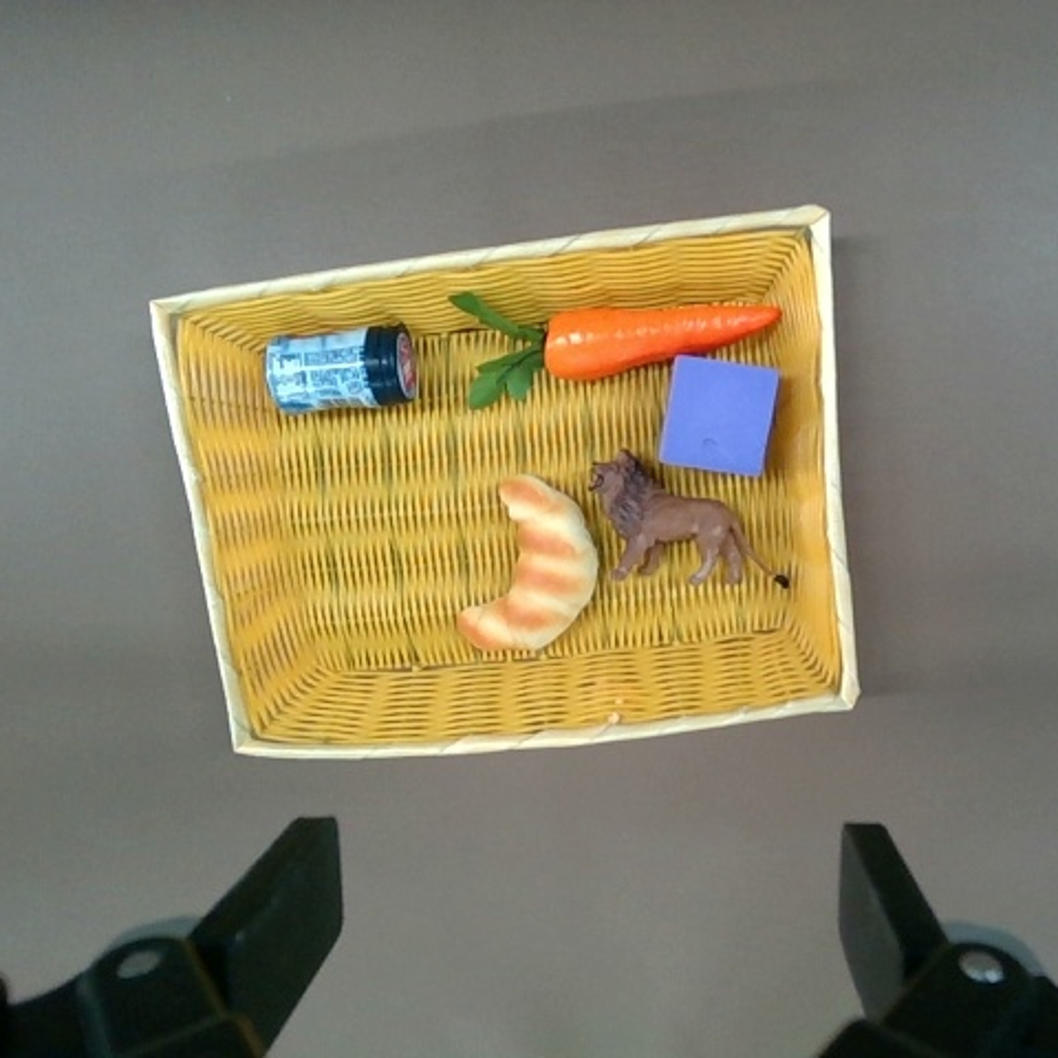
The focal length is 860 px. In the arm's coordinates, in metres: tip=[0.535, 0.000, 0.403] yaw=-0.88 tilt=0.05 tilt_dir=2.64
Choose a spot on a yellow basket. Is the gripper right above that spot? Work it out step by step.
Yellow basket: at (508, 719)
Spot straight below the gripper: (658, 546)
Gap right in the picture ≈ -0.093 m
Gap up in the picture ≈ -0.103 m
Picture right, in the arm's axes = (cos(yaw), sin(yaw)) = (cos(-0.88), sin(-0.88)) = (0.637, -0.771)
Picture up, in the arm's axes = (-sin(yaw), cos(yaw)) = (0.771, 0.637)
Move = gap right · picture right + gap up · picture up = -0.093 · (0.637, -0.771) + (-0.103) · (0.771, 0.637) = (-0.139, 0.006) m
Goal = tip + move = (0.535, 0.000) + (-0.139, 0.006) = (0.396, 0.006) m
Length of the move = √((-0.139)² + 0.006²) = 0.139 m
Lined up (within 0.02 m)? 0.139 ≥ 0.02, so no
